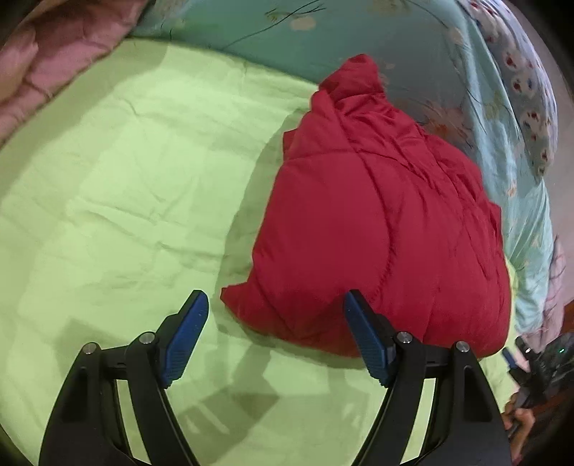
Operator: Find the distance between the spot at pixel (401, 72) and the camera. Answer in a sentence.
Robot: The spot at pixel (401, 72) lies at roughly 22.2 centimetres from the camera.
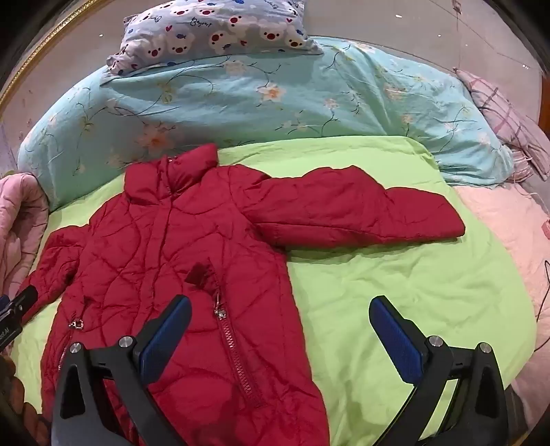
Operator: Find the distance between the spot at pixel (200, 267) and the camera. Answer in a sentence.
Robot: The spot at pixel (200, 267) lies at roughly 25.8 centimetres from the camera.
